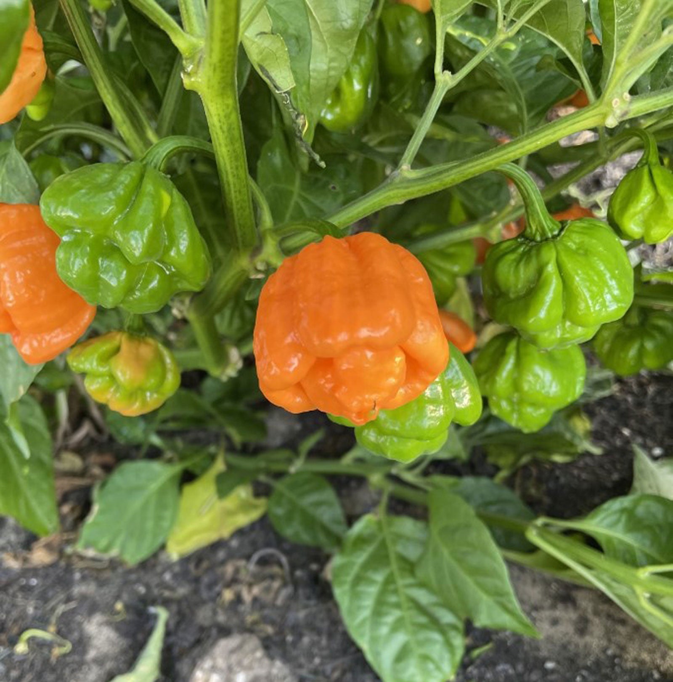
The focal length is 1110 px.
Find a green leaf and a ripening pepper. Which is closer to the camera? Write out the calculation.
Green leaf: at (468, 567), depth ≈ 42.0 cm
Ripening pepper: at (348, 329), depth ≈ 27.9 cm
Comparison: 27.9 < 42.0
Answer: ripening pepper
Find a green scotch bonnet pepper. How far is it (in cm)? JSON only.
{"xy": [556, 274], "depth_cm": 30.8}
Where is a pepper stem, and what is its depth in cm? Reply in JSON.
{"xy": [532, 205], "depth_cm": 31.0}
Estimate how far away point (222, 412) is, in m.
0.50
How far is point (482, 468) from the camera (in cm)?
53.2
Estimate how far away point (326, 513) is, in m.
0.49
